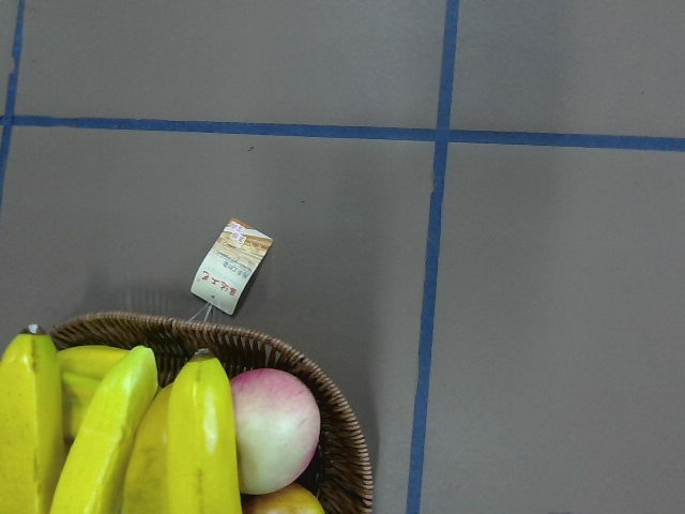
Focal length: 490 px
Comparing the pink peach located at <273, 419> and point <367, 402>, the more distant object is point <367, 402>.
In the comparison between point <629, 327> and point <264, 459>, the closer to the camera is point <264, 459>.
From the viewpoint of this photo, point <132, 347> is 41 centimetres away.
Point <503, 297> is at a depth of 38 centimetres.
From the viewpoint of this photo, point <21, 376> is 33 centimetres away.
